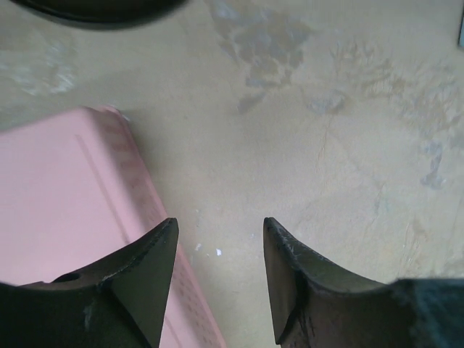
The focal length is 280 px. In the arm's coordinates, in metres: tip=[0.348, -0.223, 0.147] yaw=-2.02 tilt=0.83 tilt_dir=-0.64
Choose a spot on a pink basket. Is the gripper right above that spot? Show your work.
Pink basket: pixel (75, 177)
Going straight down, the gripper lands at: (197, 198)
Error right in the image ≈ -0.083 m
Error up in the image ≈ 0.023 m
Image right, in the arm's axes = (cos(yaw), sin(yaw)) = (cos(-2.02), sin(-2.02)) = (-0.434, -0.901)
Image up, in the arm's axes = (-sin(yaw), cos(yaw)) = (0.901, -0.434)
Move = error right * image right + error up * image up = -0.083 * (-0.434, -0.901) + 0.023 * (0.901, -0.434) = (0.057, 0.065) m
Target = tip + move = (0.348, -0.223) + (0.057, 0.065) = (0.405, -0.158) m
Distance to move = sqrt(0.057^2 + 0.065^2) = 0.086 m
Lined up (within 0.02 m)? 0.086 >= 0.02, so no
